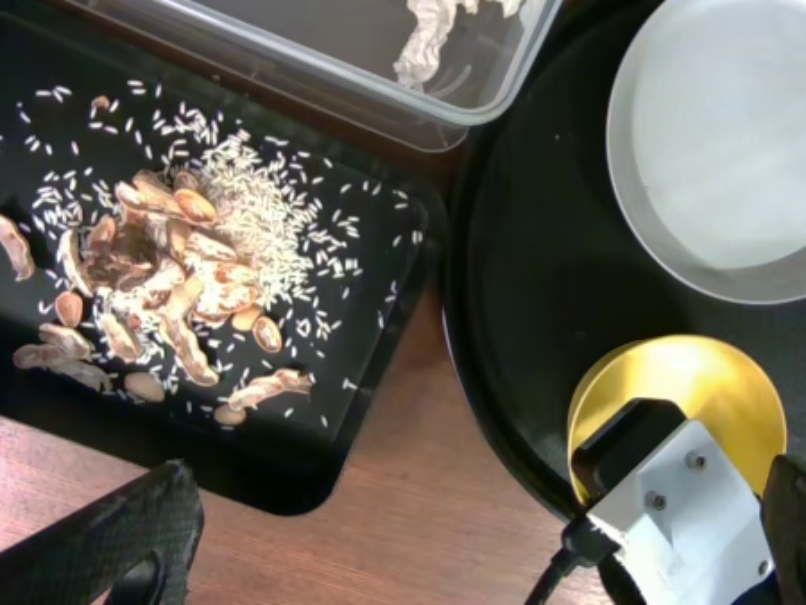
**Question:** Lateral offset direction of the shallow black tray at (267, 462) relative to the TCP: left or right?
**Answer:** left

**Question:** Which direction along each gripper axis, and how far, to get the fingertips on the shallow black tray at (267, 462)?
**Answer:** left: 123mm, down: 160mm and forward: 176mm

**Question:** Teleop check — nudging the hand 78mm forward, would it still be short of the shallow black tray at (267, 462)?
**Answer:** yes

